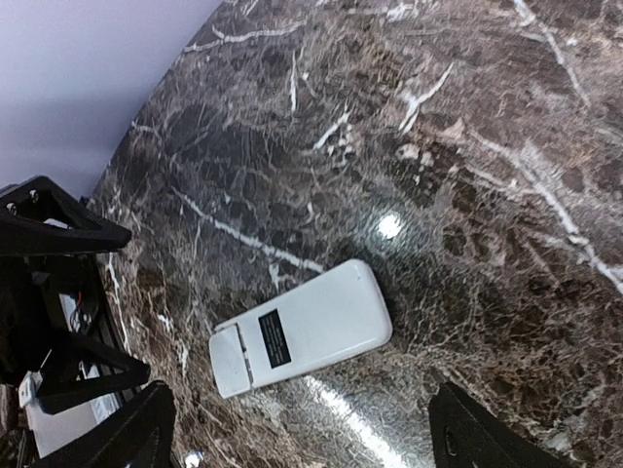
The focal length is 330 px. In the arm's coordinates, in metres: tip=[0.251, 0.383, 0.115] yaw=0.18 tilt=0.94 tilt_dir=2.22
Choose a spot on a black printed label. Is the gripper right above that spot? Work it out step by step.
Black printed label: at (271, 327)
Spot straight below the gripper: (399, 377)
Gap right in the image ≈ -0.079 m
Gap up in the image ≈ 0.034 m
Image right, in the arm's axes = (cos(yaw), sin(yaw)) = (cos(0.18), sin(0.18)) = (0.984, 0.179)
Image up, in the arm's axes = (-sin(yaw), cos(yaw)) = (-0.179, 0.984)
Move = gap right * image right + gap up * image up = -0.079 * (0.984, 0.179) + 0.034 * (-0.179, 0.984) = (-0.084, 0.019) m
Target = tip + move = (0.251, 0.383) + (-0.084, 0.019) = (0.167, 0.402) m
Distance to move = sqrt((-0.084)^2 + 0.019^2) = 0.086 m
Lined up (within 0.02 m)? 0.086 >= 0.02, so no
